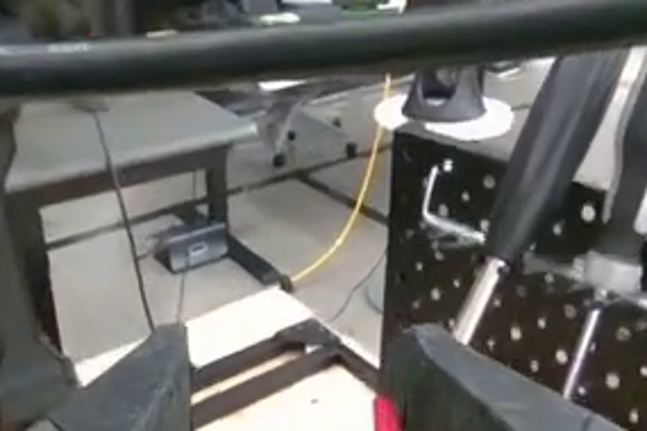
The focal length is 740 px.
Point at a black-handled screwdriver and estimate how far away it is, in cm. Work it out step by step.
Location: (575, 94)
Edge pixels: (504, 176), (559, 203)
Apparent size = √((559 - 504)² + (203 - 176)²) = 61 px
Physical size ≈ 2.5 cm
Distance from the camera = focal length · physical size / apparent size = 740 · 2.5 / 61 = 30.3 cm
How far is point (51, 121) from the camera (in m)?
1.214
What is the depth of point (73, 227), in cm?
314.0
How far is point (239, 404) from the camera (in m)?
0.846
